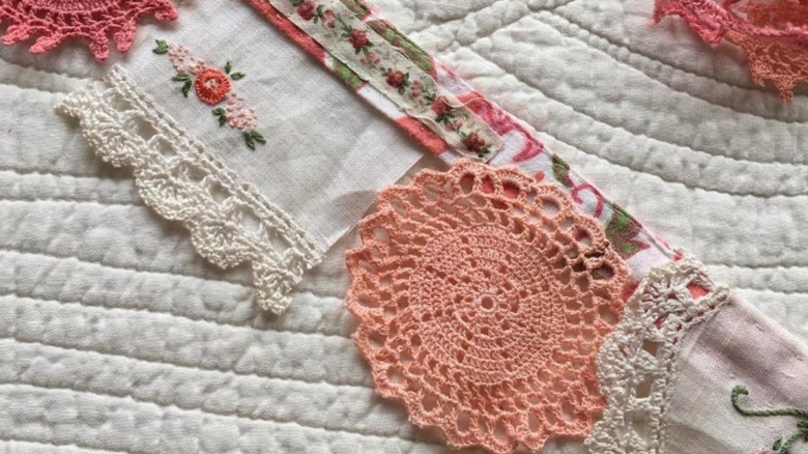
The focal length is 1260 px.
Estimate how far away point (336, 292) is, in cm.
43.2
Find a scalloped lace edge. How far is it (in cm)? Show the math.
Position in the image: (194, 188)
Endpoints: (78, 90), (299, 279)
Span in pixels = sqrt((299 - 78)**2 + (279 - 90)**2) = 291 px
Real span ~ 10.0 cm
Distance from the camera = focal length * real span / span in pixels = 1260 * 10.0 / 291 = 43.3 cm
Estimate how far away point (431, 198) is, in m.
0.432
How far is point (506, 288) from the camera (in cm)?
42.3
